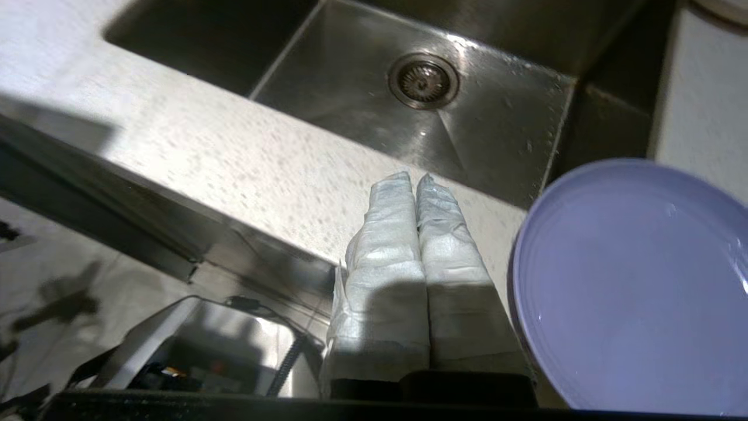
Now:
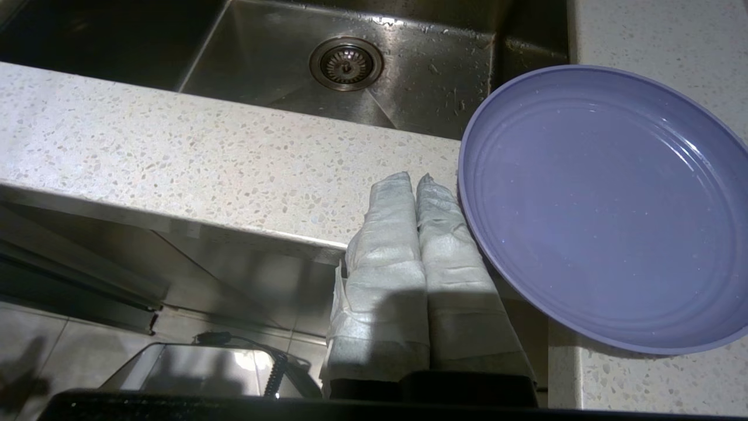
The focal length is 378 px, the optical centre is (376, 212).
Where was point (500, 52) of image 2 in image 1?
[578, 98]
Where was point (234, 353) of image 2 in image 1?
[260, 322]
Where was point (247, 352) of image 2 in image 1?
[272, 324]
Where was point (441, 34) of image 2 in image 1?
[522, 68]
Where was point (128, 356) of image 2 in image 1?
[166, 301]
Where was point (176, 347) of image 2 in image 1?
[210, 303]
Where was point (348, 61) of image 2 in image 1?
[425, 78]
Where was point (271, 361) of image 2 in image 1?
[291, 338]
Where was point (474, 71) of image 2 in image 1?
[548, 112]
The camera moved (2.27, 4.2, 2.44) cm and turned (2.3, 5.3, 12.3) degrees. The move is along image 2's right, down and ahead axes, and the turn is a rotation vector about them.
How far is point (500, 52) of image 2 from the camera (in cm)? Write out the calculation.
Match in image 1: (578, 98)
Lens distortion: small
Without the rotation = (578, 98) rotated by (-2.3, -5.3, -12.3) degrees = (508, 84)
Parallax in y = 84 − 52 = 32 px
Pixels from centre = 84 − 212 = -128 px
Depth = (focal length × move down − pixels from centre × move ahead) / parallax = (378 × 4.2 − (-128) × 2.44) / 32 = (1587.6 − (-312.32)) / 32 = 1899.92 / 32 = 59.4 cm
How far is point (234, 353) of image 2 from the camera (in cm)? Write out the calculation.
Match in image 1: (260, 322)
Lens distortion: small
Without the rotation = (260, 322) rotated by (-2.3, -5.3, -12.3) degrees = (248, 369)
Parallax in y = 369 − 353 = 16 px
Pixels from centre = 369 − 212 = 157 px
Depth = (focal length × move down − pixels from centre × move ahead) / parallax = (378 × 4.2 − 157 × 2.44) / 16 = (1587.6 − 383.08) / 16 = 1204.52 / 16 = 75.3 cm
